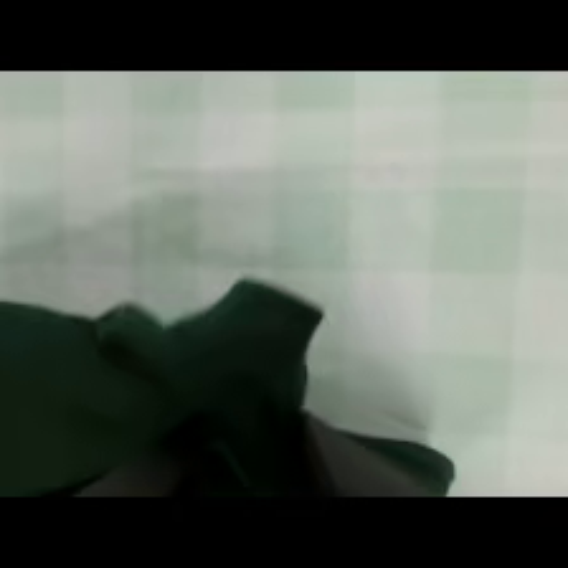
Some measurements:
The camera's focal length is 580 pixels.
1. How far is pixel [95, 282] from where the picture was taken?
Approx. 0.325m.
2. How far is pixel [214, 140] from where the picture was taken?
Approx. 0.298m.
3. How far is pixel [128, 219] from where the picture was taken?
Approx. 0.315m.
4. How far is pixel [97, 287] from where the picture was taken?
Approx. 0.325m.
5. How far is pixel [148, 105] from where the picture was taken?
Approx. 0.304m.
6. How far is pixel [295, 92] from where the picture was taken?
Approx. 0.285m.
